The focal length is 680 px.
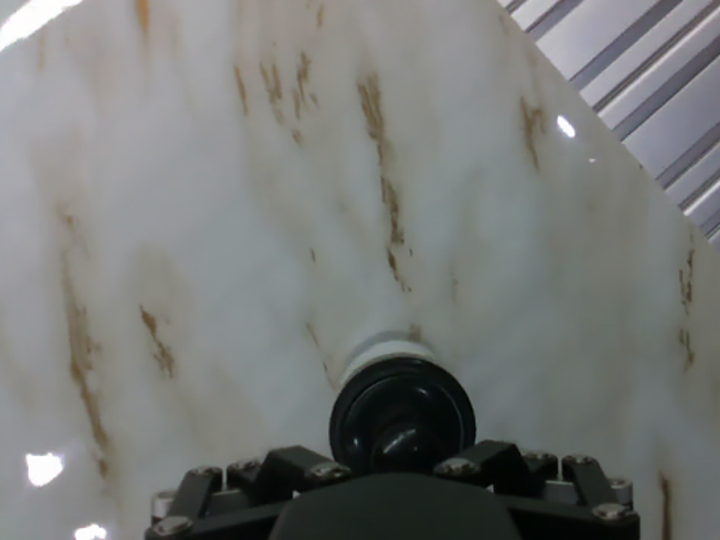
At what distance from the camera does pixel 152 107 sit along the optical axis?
0.401 m

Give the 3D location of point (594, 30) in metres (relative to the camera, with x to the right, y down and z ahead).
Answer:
(0.142, -0.145, 0.402)

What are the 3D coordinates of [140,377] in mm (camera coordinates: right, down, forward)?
(-127, 62, 404)

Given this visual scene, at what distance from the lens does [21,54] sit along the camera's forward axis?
0.401 m

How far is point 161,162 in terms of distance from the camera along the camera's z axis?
40.2 centimetres

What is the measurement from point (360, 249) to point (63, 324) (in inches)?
6.91

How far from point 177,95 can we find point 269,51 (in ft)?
0.192

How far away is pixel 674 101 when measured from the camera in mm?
403

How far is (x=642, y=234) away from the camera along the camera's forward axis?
0.402 metres

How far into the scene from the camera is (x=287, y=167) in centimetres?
40.2

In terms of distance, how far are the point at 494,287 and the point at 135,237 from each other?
0.212 metres

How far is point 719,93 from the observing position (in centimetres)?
40.3

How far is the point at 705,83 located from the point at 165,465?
39.7cm

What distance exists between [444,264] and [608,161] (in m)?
0.117

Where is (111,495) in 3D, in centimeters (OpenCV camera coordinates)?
(-14.3, 13.0, 40.6)

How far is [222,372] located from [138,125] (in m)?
0.151

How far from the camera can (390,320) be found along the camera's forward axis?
0.404 meters

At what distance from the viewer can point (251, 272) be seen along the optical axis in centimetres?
40.3
